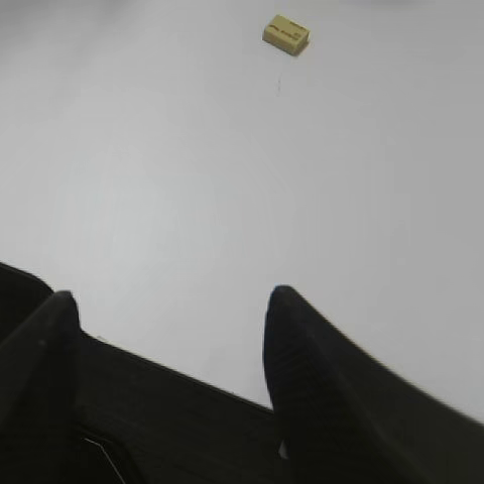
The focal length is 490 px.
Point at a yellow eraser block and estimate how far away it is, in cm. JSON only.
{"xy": [285, 33], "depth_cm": 39.7}
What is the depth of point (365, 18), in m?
0.414
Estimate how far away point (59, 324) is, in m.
0.100
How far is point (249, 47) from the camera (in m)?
0.406
